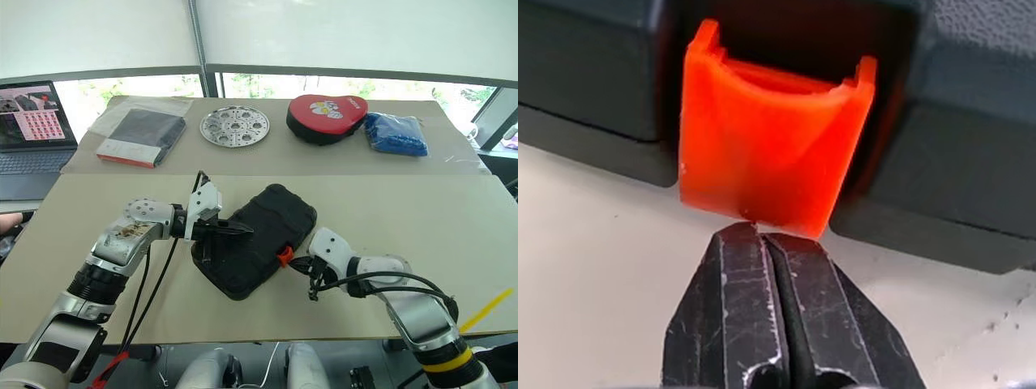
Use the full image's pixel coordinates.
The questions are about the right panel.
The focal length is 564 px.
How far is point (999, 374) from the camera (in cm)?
10.8
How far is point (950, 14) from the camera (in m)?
0.06
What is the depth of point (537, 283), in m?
0.11
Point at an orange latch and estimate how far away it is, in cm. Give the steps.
Pixel: (774, 132)
Edge pixels: (680, 110), (854, 150)
Size in pixels = √((854 − 680)² + (150 − 110)²) = 179 px
Physical size ≈ 2.3 cm
Distance = focal length × physical size ÷ size in pixels = 564 × 2.3 ÷ 179 = 7.2 cm
